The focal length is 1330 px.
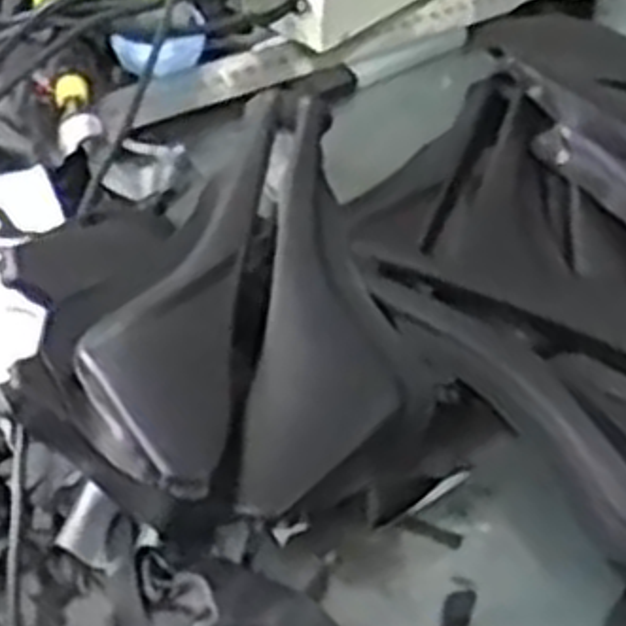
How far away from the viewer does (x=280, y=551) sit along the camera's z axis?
53.1 centimetres

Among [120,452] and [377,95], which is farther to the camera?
[377,95]

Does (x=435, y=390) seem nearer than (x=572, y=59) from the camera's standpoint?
Yes

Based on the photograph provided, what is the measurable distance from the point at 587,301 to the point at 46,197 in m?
0.26

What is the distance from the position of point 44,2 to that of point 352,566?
13.81 inches

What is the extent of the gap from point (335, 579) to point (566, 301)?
18.5 cm

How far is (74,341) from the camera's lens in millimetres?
537

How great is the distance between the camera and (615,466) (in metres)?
0.54

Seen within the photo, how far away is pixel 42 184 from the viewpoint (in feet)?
2.01

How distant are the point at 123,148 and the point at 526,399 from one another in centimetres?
23.8

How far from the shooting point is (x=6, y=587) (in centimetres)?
49.9

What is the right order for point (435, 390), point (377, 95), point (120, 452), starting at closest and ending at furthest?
1. point (120, 452)
2. point (435, 390)
3. point (377, 95)

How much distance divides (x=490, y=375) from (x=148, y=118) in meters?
0.26

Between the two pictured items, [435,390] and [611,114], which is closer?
[435,390]

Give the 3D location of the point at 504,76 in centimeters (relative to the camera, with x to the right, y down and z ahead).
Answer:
(10.1, -12.5, 71.2)

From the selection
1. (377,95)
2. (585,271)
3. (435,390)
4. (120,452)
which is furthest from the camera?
(377,95)

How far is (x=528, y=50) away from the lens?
2.449ft

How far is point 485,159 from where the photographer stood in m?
0.70

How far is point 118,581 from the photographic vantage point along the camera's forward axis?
20.11 inches

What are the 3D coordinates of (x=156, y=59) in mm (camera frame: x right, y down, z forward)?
(-80, -129, 678)

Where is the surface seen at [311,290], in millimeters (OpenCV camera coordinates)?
(-1, -10, 569)

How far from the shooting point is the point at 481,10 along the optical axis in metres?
0.80

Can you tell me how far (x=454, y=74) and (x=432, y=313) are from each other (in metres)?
0.23
